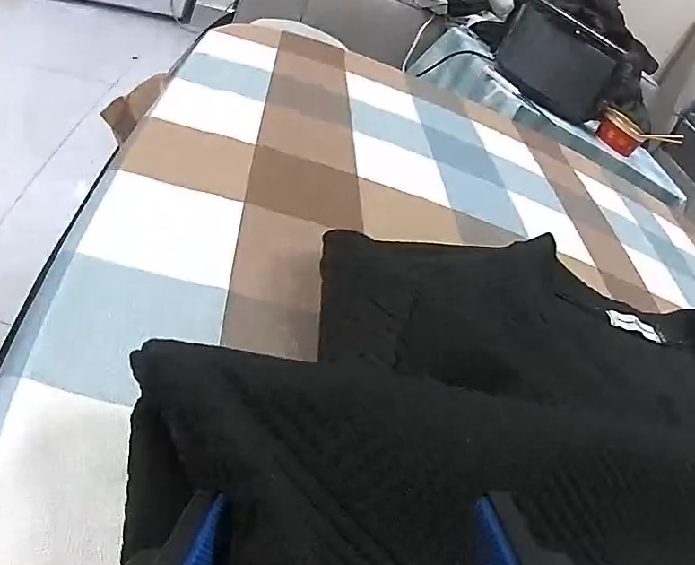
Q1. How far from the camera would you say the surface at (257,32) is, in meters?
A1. Depth: 0.528 meters.

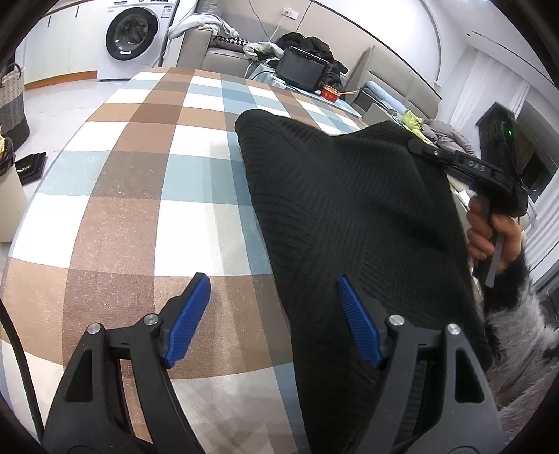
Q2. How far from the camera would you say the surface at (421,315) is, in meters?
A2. Depth: 0.164 meters.

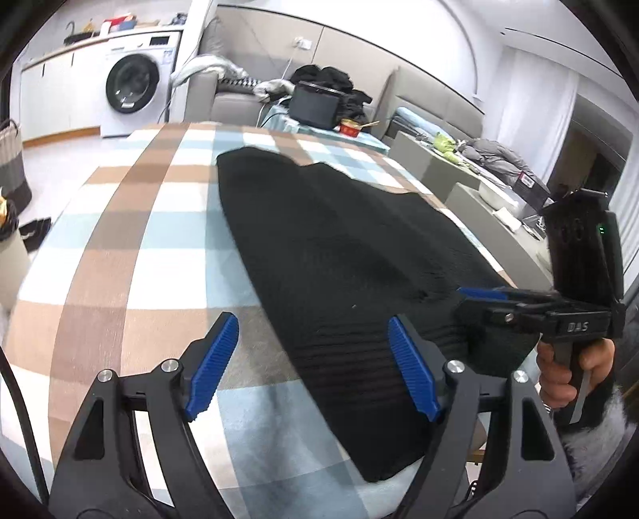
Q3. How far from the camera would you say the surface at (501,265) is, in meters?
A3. Depth: 0.462 meters.

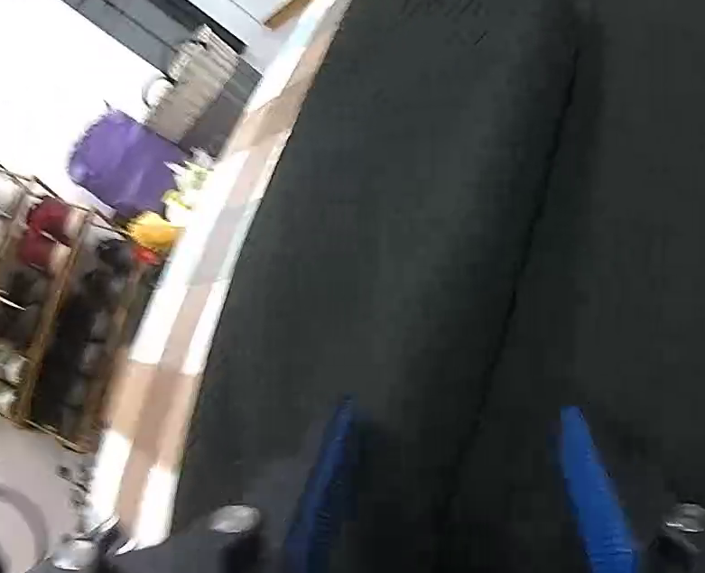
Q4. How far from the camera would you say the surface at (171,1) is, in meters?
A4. Depth: 2.904 meters.

